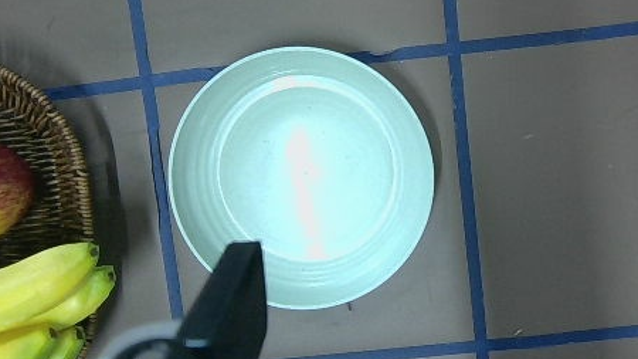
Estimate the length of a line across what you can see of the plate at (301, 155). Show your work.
Real size ~ 19.8 cm
Edge pixels: (186, 109), (417, 241)
Size in pixels = sqrt((417 - 186)**2 + (241 - 109)**2) = 266 px
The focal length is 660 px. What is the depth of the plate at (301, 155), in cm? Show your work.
Distance = focal length * real size / size in pixels = 660 * 19.8 / 266 = 49.1 cm
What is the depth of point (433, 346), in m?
0.527
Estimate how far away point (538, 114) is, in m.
0.508
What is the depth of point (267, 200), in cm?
51.2
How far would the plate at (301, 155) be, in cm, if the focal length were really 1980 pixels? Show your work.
Distance = focal length * real size / size in pixels = 1980 * 19.8 / 266 = 147.4 cm
